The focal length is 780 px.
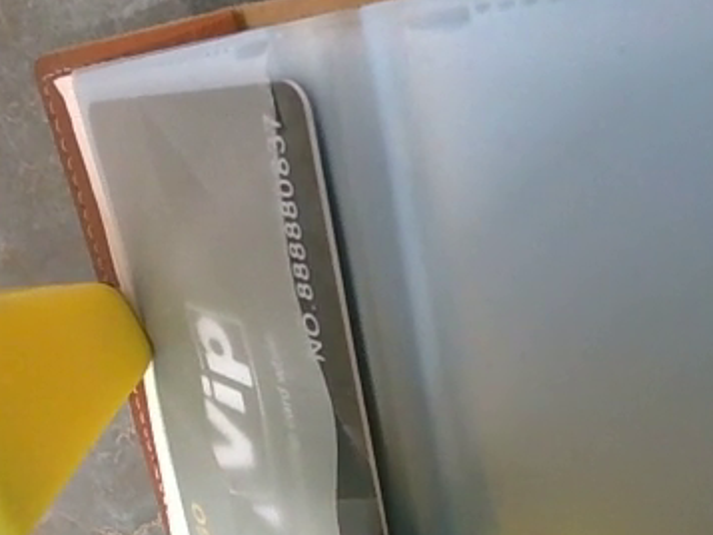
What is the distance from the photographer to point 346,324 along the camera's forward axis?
0.09 metres

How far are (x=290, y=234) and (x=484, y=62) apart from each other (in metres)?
0.04

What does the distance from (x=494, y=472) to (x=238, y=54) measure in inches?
2.13

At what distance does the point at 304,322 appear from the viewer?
0.10m

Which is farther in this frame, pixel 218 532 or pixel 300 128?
pixel 218 532

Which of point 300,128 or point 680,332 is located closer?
point 680,332

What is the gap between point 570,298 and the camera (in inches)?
2.69

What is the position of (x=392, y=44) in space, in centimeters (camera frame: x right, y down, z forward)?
(0.3, -2.1, 7.4)

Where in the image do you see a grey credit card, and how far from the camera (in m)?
[214, 218], 0.103 m

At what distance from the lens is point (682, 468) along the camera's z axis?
0.217 feet

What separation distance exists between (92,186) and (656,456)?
9.5 centimetres

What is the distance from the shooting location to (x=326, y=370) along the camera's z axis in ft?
0.31

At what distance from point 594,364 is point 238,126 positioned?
5.0cm

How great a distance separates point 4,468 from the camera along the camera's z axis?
0.10 meters

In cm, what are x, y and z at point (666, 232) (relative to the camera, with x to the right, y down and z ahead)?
(2.4, -0.3, 5.9)

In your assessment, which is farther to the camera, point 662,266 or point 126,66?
point 126,66

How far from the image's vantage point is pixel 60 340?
11.4 cm

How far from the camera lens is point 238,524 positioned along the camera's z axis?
0.416 feet
